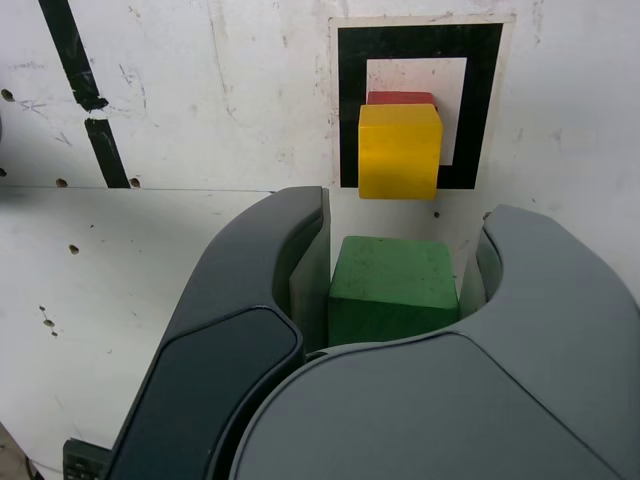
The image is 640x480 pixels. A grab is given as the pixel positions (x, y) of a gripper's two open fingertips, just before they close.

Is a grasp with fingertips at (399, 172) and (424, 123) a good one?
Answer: No

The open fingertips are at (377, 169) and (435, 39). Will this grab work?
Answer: No

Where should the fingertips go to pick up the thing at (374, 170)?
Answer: [[341, 144], [452, 141]]

